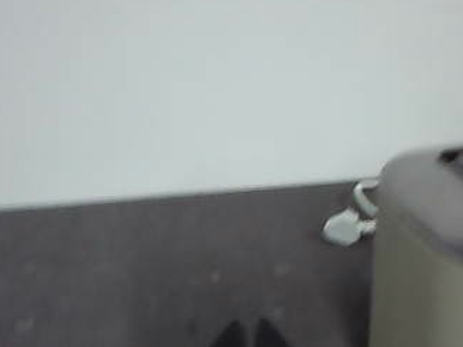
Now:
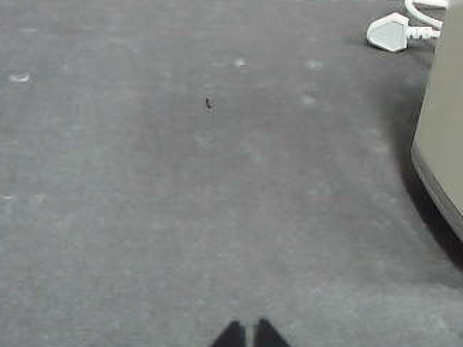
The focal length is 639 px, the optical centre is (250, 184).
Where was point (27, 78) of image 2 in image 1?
[31, 324]
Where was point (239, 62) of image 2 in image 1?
[215, 276]
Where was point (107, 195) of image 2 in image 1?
out of view
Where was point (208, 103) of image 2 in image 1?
[190, 328]
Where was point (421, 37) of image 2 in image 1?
[370, 229]
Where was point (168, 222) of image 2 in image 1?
out of view
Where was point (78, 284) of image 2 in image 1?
out of view
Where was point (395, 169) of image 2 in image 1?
out of view
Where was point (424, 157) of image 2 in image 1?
out of view
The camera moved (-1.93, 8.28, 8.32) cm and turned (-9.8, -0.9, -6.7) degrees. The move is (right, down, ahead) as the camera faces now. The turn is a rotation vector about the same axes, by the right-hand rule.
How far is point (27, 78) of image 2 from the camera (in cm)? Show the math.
In image 1: (31, 324)
Lens distortion: small
With the camera's turn undone = (31, 324) rotated by (9.8, 0.9, 6.7) degrees = (38, 187)
Parallax in y = 187 − 78 = 109 px
Pixels from centre = 187 − 184 = 3 px
Depth = (focal length × move down − pixels from centre × move ahead) / parallax = (639 × 8.28 − 3 × 8.32) / 109 = (5290.92 − 24.96) / 109 = 5265.96 / 109 = 48.3 cm
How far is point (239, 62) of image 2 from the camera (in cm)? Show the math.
In image 1: (215, 276)
Lens distortion: small
With the camera's turn undone = (215, 276) rotated by (9.8, 0.9, 6.7) degrees = (221, 162)
Parallax in y = 162 − 62 = 100 px
Pixels from centre = 162 − 184 = -22 px
Depth = (focal length × move down − pixels from centre × move ahead) / parallax = (639 × 8.28 − (-22) × 8.32) / 100 = (5290.92 − (-183.04)) / 100 = 5473.96 / 100 = 54.7 cm
